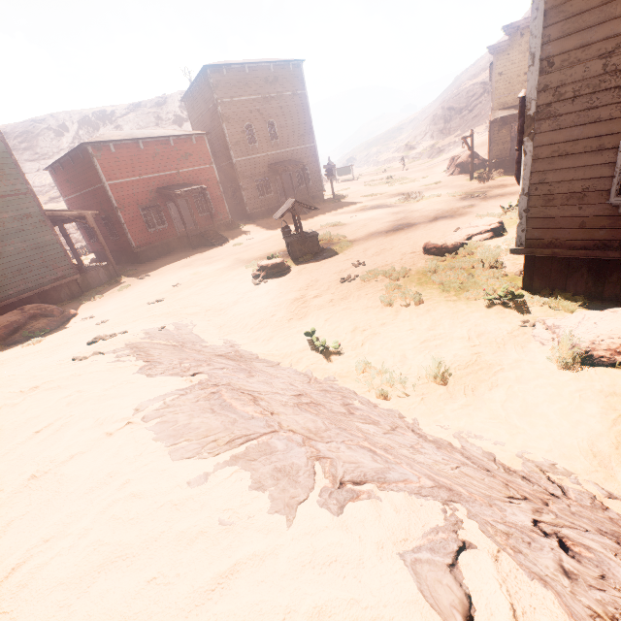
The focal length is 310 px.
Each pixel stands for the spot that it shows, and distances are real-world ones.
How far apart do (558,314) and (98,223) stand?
993 inches

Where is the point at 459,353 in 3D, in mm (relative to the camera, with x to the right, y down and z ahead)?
(2595, 752, 5410)

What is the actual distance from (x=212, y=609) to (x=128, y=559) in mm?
378

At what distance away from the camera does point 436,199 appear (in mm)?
19172

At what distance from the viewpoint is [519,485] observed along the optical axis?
2463 millimetres

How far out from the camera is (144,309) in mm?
11344

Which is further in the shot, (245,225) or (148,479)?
(245,225)

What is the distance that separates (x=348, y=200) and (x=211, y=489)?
2834 centimetres

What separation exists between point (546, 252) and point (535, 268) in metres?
0.52

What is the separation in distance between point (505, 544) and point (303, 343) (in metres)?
5.78

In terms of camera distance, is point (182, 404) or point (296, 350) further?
point (296, 350)

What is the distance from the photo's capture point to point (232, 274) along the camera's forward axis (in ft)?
44.4

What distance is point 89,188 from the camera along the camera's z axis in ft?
64.0

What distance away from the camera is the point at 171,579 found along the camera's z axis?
3.25 feet

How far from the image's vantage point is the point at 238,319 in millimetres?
8852

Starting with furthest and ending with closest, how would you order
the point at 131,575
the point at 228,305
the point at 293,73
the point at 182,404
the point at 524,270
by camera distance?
the point at 293,73 → the point at 228,305 → the point at 524,270 → the point at 182,404 → the point at 131,575

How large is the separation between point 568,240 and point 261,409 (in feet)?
22.2

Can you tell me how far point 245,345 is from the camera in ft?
23.0

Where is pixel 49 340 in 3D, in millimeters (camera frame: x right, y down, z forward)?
(-8211, 929, 9750)

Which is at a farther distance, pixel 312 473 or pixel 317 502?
pixel 312 473

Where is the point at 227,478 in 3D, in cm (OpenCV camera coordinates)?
(-37, 74, 137)

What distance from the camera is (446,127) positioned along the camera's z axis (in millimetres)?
55188

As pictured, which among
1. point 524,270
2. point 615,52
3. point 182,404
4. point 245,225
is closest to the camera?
point 182,404
